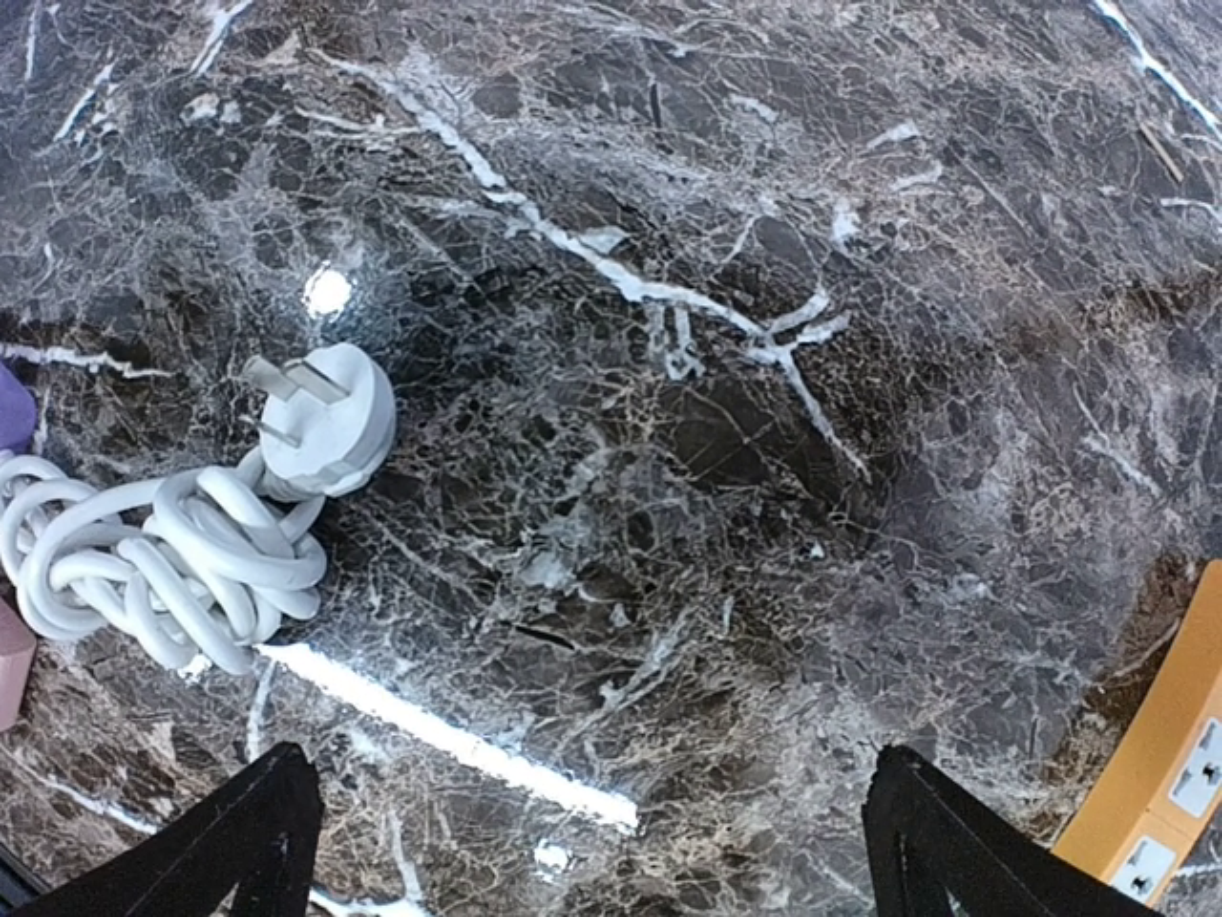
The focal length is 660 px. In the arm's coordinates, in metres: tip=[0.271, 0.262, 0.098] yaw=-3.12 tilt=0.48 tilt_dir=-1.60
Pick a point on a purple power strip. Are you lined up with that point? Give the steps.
Purple power strip: pixel (20, 430)
Going straight down, the gripper lands at: (588, 654)
Error right in the picture: about -0.207 m
Error up in the picture: about 0.067 m
Picture right, in the arm's axes = (cos(yaw), sin(yaw)) = (cos(-3.12), sin(-3.12)) = (-1.000, -0.022)
Picture up, in the arm's axes = (-sin(yaw), cos(yaw)) = (0.022, -1.000)
Move = error right * picture right + error up * picture up = -0.207 * (-1.000, -0.022) + 0.067 * (0.022, -1.000) = (0.208, -0.062) m
New position = tip + move = (0.271, 0.262) + (0.208, -0.062) = (0.479, 0.200) m
Distance to move = sqrt(0.208^2 + (-0.062)^2) = 0.217 m
Lined up (within 0.02 m)? 0.217 >= 0.02, so no
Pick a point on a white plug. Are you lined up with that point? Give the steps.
White plug: pixel (329, 411)
Going straight down, the gripper lands at: (588, 654)
Error right in the picture: about -0.057 m
Error up in the picture: about 0.064 m
Picture right, in the arm's axes = (cos(yaw), sin(yaw)) = (cos(-3.12), sin(-3.12)) = (-1.000, -0.022)
Picture up, in the arm's axes = (-sin(yaw), cos(yaw)) = (0.022, -1.000)
Move = error right * picture right + error up * picture up = -0.057 * (-1.000, -0.022) + 0.064 * (0.022, -1.000) = (0.058, -0.063) m
New position = tip + move = (0.271, 0.262) + (0.058, -0.063) = (0.329, 0.199) m
Distance to move = sqrt(0.058^2 + (-0.063)^2) = 0.086 m
Lined up (within 0.02 m)? 0.086 >= 0.02, so no
